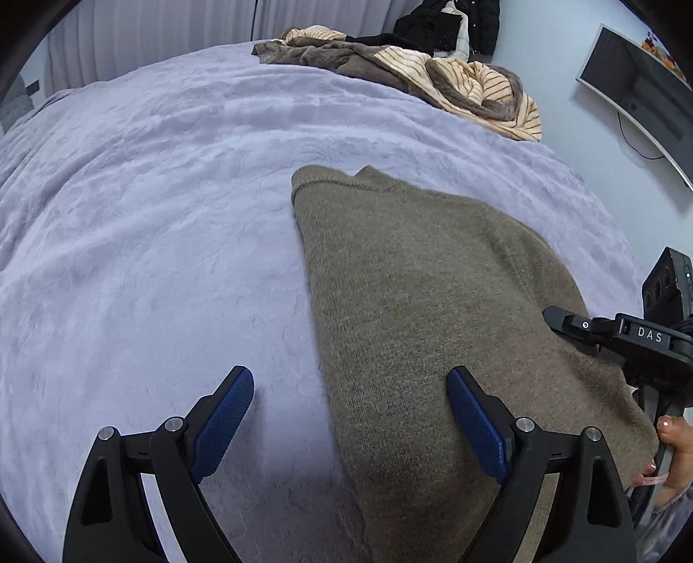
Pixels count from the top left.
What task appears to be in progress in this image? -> Folding or arranging a garment
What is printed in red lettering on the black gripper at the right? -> The lettering is white, reading "DAS"
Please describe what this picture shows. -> An olive-brown garment lies on a pale lilac bed cover while a hand-held black gripper grasps it at the right, with further fabric items piled at the far edge and a dark screen on the wall.
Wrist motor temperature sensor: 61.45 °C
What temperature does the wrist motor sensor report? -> The wrist motor sensor reports a temperature of 61.45 °C.
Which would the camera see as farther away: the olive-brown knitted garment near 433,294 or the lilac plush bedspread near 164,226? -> I think the lilac plush bedspread.
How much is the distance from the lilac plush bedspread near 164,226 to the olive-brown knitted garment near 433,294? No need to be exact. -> 204 mm or so.
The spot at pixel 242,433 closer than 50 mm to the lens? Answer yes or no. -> no
